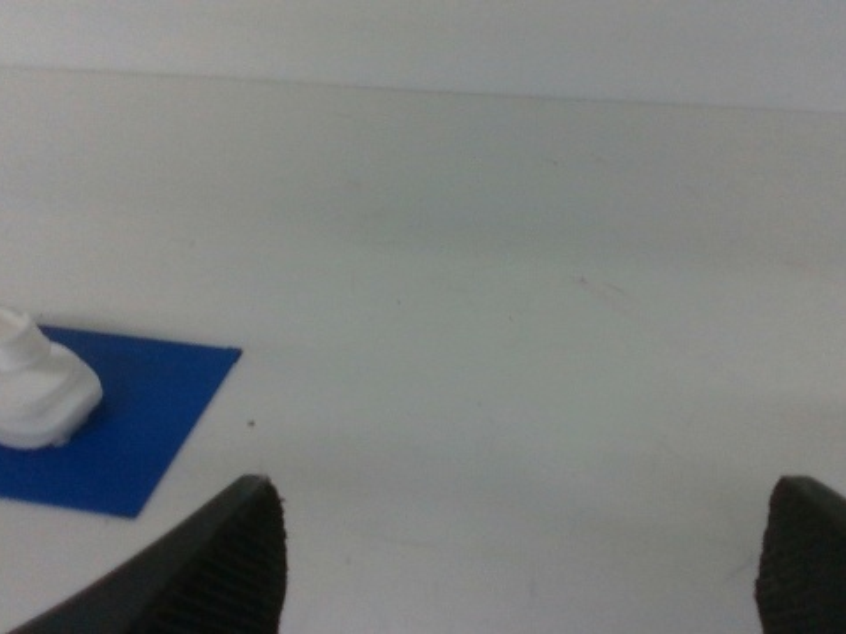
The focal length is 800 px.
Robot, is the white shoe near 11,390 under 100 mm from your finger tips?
No
